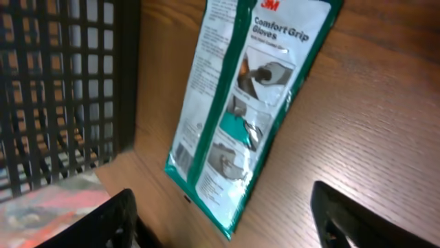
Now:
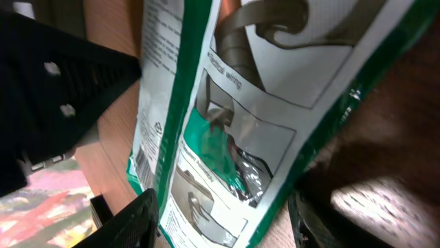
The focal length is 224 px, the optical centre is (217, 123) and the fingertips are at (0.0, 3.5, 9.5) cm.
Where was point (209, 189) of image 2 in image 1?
[233, 148]
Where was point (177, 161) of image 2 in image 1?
[214, 140]
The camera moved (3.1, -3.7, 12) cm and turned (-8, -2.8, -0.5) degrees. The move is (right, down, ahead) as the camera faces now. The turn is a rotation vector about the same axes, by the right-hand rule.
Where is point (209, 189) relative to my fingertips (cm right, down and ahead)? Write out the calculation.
In image 1: (233, 148)
Lens distortion: small
Without the rotation = (233, 148) rotated by (8, 2.8, 0.5) degrees = (244, 117)
Shift in y = 117 - 189 = -72 px
Pixels from centre = 117 - 123 = -6 px
Depth = (focal length × move down - pixels from centre × move ahead) / shift = (224 × (-3.7) - (-6) × 12) / (-72) = (-828.8 - (-72)) / (-72) = -756.8 / (-72) = 10.5 cm
Right of the camera = (x - centre x) × depth / focal length = (209 - 217) × 10.5 / 224 = -0.4 cm
Down from the camera = (y - centre y) × depth / focal length = (189 - 123) × 10.5 / 224 = 3.1 cm
From the fingertips = (right, down, depth) - fingertips = (-0.4, 3.1, 10.5) - (0.0, 3.5, 9.5) = (-0.4, -0.4, 1.0) cm
Would the fingertips close on that exact spot? maybe
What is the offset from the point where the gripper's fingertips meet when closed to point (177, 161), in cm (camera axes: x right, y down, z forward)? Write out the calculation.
In image 1: (214, 140)
Lens distortion: small
Without the rotation = (214, 140) rotated by (8, 2.8, 0.5) degrees = (225, 109)
Shift in y = 109 - 161 = -52 px
Pixels from centre = 109 - 123 = -14 px
Depth = (focal length × move down - pixels from centre × move ahead) / shift = (224 × (-3.7) - (-14) × 12) / (-52) = (-828.8 - (-168)) / (-52) = -660.8 / (-52) = 12.7 cm
Right of the camera = (x - centre x) × depth / focal length = (177 - 217) × 12.7 / 224 = -2.3 cm
Down from the camera = (y - centre y) × depth / focal length = (161 - 123) × 12.7 / 224 = 2.2 cm
From the fingertips = (right, down, depth) - fingertips = (-2.3, 2.2, 12.7) - (0.0, 3.5, 9.5) = (-2.3, -1.3, 3.2) cm
Would the fingertips close on that exact spot? no
